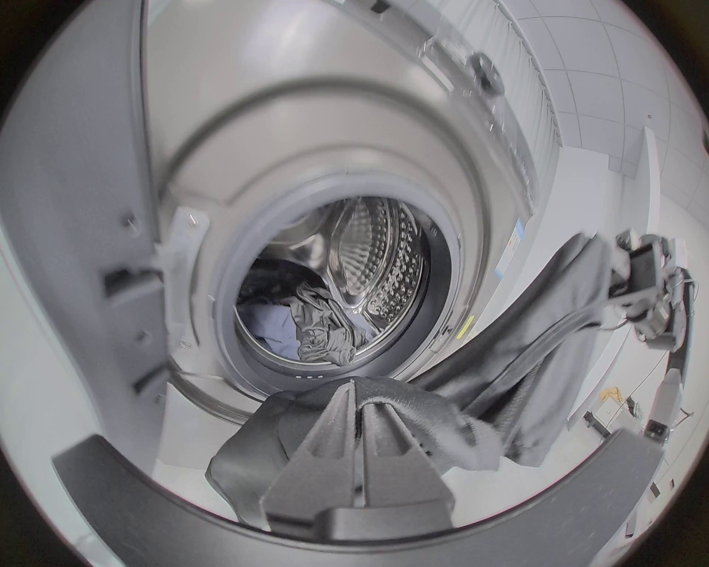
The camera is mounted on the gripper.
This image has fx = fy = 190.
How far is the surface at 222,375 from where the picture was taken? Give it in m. 0.163 m
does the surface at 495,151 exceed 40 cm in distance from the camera no
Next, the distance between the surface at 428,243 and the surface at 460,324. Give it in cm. 17.8 cm
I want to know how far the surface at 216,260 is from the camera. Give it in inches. 4.8 in
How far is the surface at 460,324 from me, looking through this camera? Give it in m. 0.330 m
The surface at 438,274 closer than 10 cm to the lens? no
